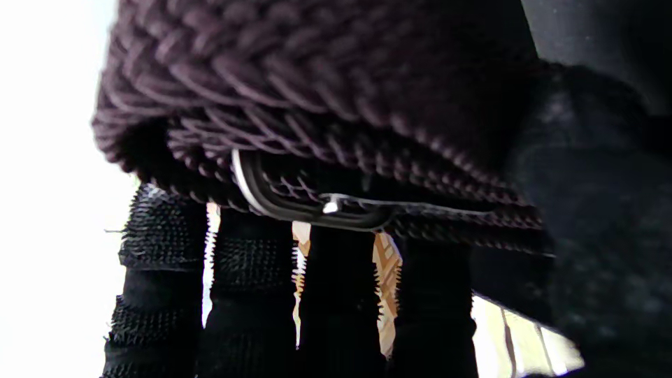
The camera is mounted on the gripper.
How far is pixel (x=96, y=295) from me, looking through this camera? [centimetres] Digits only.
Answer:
39.3
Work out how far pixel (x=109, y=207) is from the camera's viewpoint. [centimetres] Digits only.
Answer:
37.8
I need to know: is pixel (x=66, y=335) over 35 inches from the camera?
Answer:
nope
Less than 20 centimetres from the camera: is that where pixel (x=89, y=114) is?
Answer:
nope
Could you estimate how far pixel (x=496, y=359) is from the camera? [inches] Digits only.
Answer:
20.9
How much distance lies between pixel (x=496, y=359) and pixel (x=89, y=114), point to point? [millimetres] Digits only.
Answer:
570
